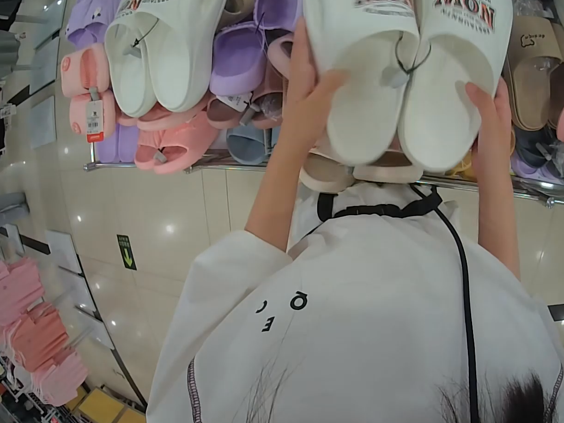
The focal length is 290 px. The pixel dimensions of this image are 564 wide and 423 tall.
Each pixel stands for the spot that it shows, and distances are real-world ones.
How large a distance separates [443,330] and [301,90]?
246 mm

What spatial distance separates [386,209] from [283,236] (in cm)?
14.5

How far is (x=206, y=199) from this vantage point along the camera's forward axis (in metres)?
1.575

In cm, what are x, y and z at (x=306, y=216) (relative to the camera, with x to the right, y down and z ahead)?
(3.9, 0.7, 44.7)

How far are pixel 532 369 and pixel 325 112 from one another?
0.963 ft

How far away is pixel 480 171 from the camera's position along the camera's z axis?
0.253 meters

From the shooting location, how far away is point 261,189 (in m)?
0.318

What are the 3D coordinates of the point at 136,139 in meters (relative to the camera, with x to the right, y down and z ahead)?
(-0.359, -0.177, 0.614)

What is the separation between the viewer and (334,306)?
0.193 meters

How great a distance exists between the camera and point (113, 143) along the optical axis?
63.8 cm

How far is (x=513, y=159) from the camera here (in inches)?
18.71

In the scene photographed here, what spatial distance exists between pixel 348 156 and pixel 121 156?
592 millimetres

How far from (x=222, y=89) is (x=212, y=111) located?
4.96 inches

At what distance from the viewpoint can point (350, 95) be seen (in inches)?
11.06

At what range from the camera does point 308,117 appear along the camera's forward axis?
0.269 m

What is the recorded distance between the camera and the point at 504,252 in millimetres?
261

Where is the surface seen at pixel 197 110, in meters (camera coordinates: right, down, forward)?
(-0.169, -0.199, 0.520)
